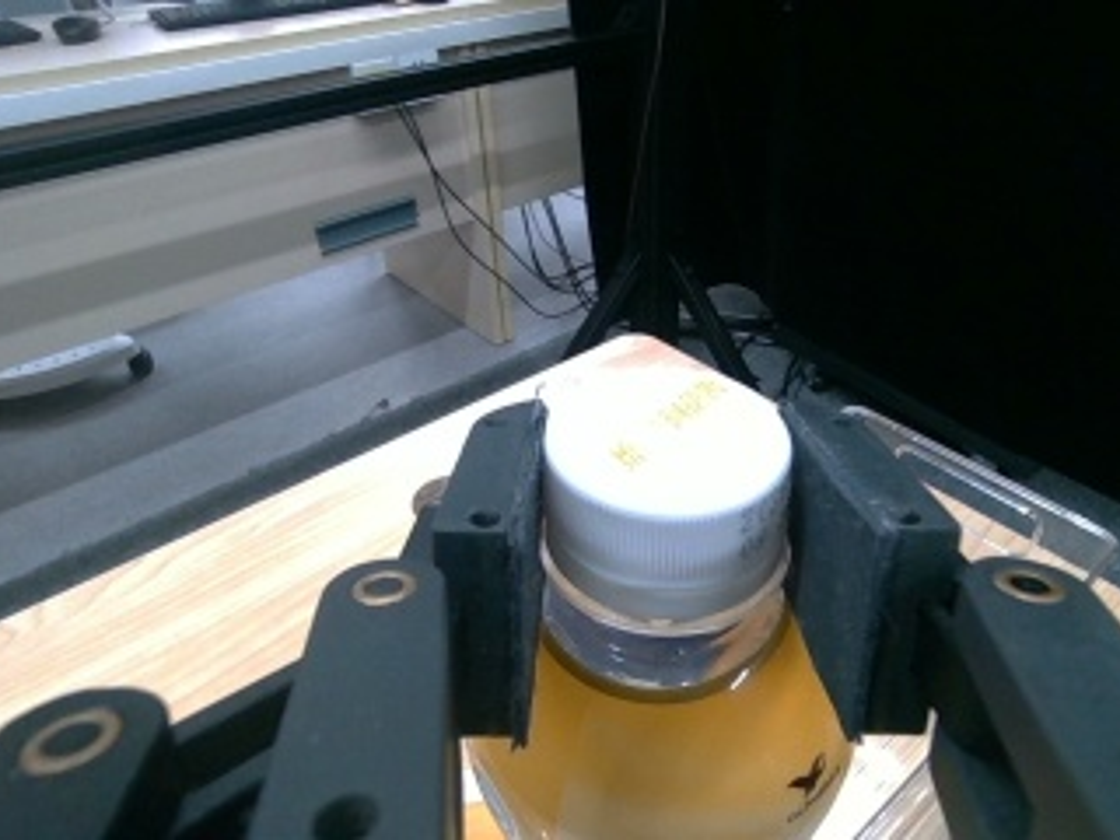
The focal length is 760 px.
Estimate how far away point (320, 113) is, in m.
1.07
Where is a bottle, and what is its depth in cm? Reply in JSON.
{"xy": [684, 733], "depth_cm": 8.2}
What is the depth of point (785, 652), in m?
0.09
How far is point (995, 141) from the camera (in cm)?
115.3
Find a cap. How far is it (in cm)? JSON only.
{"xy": [663, 439], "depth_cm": 8.8}
